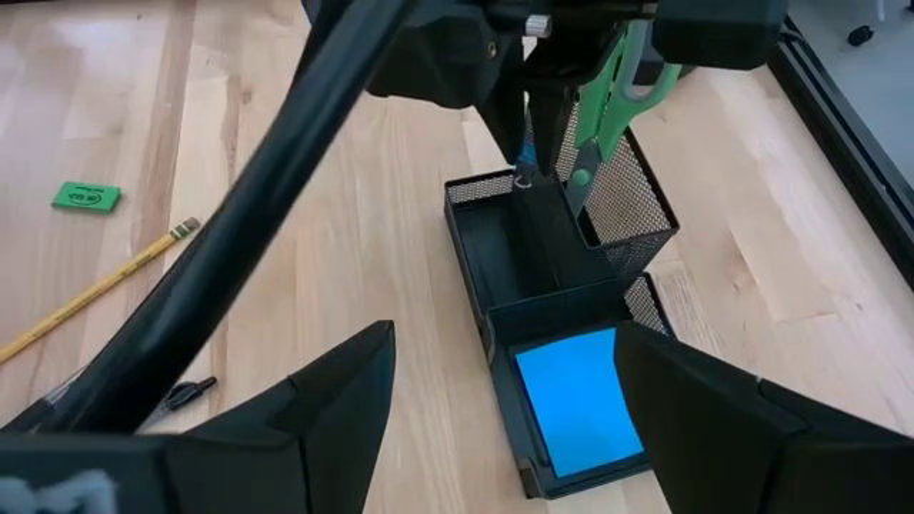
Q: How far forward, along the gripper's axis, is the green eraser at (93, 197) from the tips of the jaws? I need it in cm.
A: Close to 24.2cm.
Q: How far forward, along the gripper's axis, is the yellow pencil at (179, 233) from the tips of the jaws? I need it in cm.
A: Close to 22.3cm.
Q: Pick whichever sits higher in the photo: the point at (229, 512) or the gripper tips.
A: The gripper tips are higher in the photo.
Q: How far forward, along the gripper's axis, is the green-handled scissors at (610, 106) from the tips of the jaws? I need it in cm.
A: Close to 17.7cm.
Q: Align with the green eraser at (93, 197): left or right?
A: Left.
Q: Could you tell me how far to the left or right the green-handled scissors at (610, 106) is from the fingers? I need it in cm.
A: 7.5cm right, more or less.
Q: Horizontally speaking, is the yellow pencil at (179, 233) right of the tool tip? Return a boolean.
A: false
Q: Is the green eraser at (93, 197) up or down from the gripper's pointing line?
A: Move the gripper down.
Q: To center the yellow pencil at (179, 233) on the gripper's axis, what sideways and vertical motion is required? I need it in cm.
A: Move 21.5cm left and 4.4cm down.
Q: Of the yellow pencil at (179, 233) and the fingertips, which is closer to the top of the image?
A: The yellow pencil at (179, 233) is nearer the top of the image than the fingertips.
